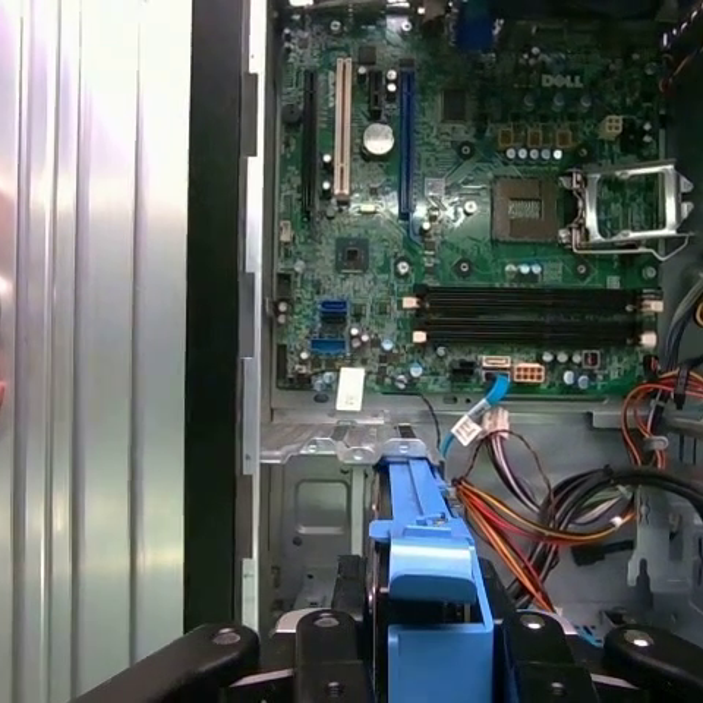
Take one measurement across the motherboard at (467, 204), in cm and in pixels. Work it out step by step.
Actual size: about 22.8 cm
Edges: (462, 391), (472, 29)
Size in the image = sqrt((472 - 462)^2 + (391 - 29)^2) = 362 px
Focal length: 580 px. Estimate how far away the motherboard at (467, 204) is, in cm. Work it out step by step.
Distance from the camera = focal length * actual size / size in the image = 580 * 22.8 / 362 = 36.5 cm
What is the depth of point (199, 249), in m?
0.212
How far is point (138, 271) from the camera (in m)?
0.388
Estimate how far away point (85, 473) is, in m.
0.388
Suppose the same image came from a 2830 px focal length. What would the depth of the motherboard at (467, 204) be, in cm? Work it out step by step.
Distance from the camera = focal length * actual size / size in the image = 2830 * 22.8 / 362 = 178.2 cm
